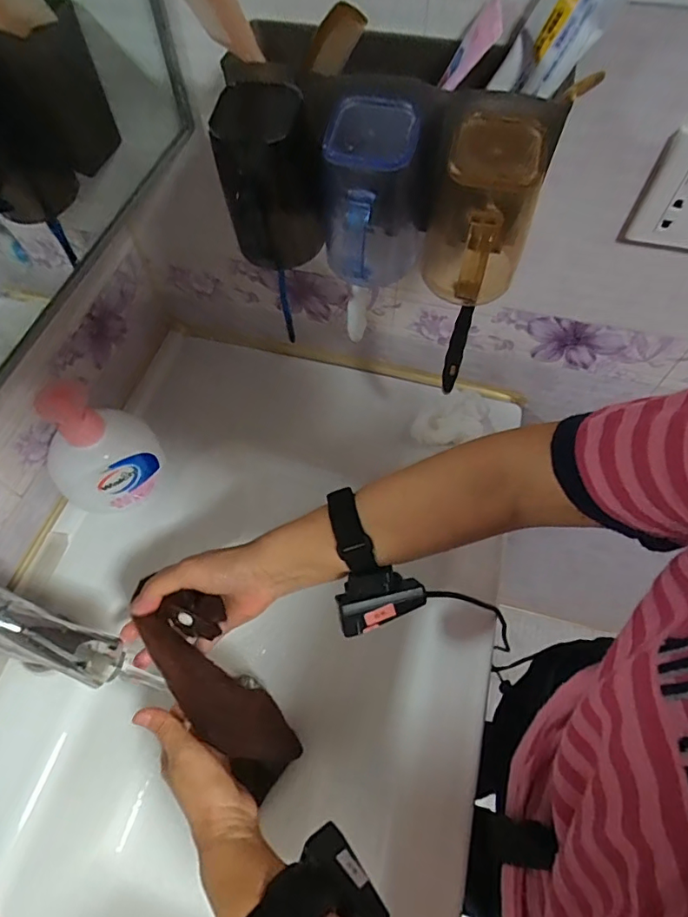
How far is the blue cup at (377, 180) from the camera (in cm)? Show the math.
Edge pixels: (371, 95), (370, 289)
Physical span ≈ 14.0 cm
Span in pixels = √((371 - 370)² + (289 - 95)²) = 194 px
Focal length ≈ 510 px
Distance = focal length · physical span / span in pixels = 510 · 14.0 / 194 = 36.8 cm
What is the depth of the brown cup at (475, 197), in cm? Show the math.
Edge pixels: (506, 114), (461, 305)
Physical span ≈ 13.6 cm
Span in pixels = √((506 - 461)² + (305 - 114)²) = 196 px
Distance = focal length · physical span / span in pixels = 510 · 13.6 / 196 = 35.4 cm
